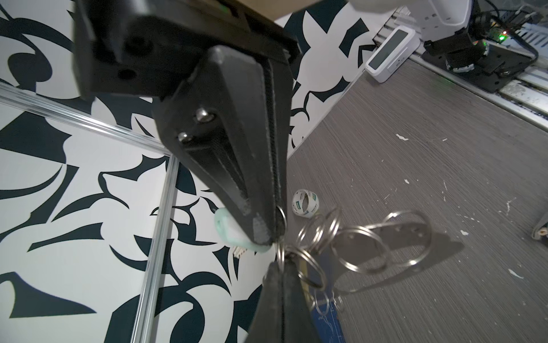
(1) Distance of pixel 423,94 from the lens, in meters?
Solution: Its depth is about 0.491 m.
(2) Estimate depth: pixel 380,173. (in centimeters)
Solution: The depth is 51.7 cm.
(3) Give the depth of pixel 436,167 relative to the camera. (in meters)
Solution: Roughly 0.424 m.
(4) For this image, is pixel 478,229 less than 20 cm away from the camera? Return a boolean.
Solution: False
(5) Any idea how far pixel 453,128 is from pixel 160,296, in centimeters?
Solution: My estimate is 77.5 cm.
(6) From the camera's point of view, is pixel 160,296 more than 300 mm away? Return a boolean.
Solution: True
